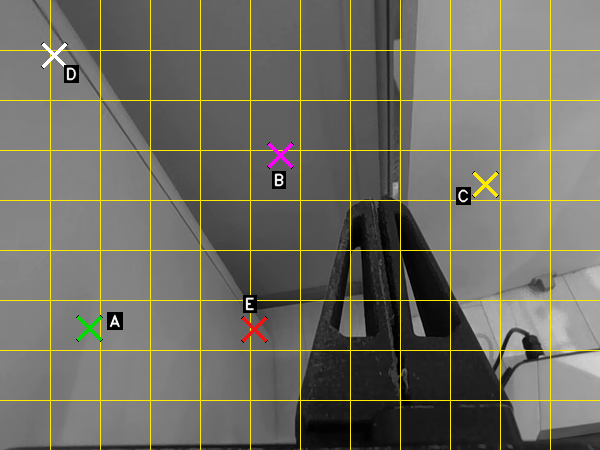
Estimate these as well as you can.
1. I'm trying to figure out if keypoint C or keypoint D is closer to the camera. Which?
keypoint D
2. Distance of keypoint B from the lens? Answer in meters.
~0.626 meters
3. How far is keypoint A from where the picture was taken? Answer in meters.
~0.325 meters
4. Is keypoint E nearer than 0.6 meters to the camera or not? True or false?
false
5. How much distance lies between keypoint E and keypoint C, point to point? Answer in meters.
~0.509 meters
